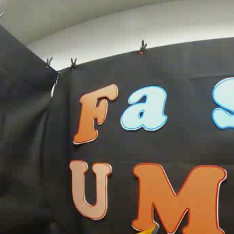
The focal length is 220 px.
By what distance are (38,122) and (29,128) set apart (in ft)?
0.190

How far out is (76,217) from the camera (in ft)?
2.664

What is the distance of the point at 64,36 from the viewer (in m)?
2.140

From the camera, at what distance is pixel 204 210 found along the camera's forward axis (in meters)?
0.587

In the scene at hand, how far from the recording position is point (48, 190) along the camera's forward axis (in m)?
0.881

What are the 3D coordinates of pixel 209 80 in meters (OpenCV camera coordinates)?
(0.344, -0.165, 0.755)

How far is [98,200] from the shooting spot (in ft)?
2.574

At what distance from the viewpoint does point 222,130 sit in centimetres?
65.2

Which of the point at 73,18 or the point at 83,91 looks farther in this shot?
the point at 73,18

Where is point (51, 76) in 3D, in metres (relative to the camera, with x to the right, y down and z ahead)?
(-0.361, -0.228, 1.073)

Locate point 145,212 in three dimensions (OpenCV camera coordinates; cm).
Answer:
(7.7, 38.3, 70.2)

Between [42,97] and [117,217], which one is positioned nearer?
[117,217]

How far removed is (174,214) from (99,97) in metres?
0.576

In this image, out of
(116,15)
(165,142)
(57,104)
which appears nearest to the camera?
(165,142)

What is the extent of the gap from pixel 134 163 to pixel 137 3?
63.62 inches

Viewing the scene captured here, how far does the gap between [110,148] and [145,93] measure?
270 millimetres

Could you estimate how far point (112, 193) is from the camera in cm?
77.5

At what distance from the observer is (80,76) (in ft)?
3.261

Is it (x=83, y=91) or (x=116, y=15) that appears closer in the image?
(x=83, y=91)

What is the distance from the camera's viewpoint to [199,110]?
0.730 m

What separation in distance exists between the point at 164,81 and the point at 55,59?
1497 mm

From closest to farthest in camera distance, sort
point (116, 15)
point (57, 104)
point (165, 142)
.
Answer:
point (165, 142) < point (57, 104) < point (116, 15)

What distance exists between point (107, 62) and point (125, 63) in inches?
3.68
